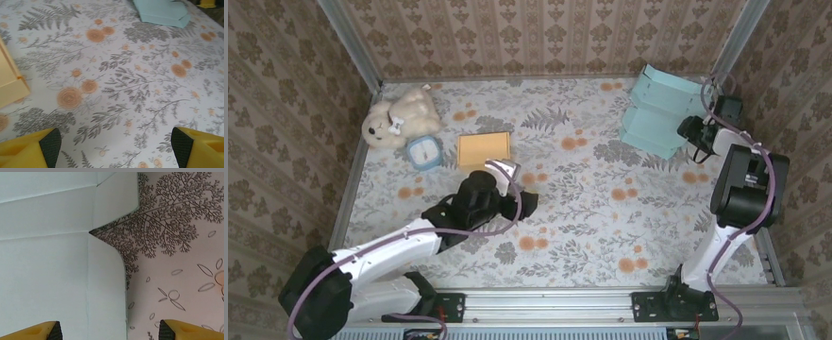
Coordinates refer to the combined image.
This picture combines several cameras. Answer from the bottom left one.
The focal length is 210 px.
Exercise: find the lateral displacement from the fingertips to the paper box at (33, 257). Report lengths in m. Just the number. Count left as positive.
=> 0.065
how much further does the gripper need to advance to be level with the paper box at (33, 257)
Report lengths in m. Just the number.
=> 0.090
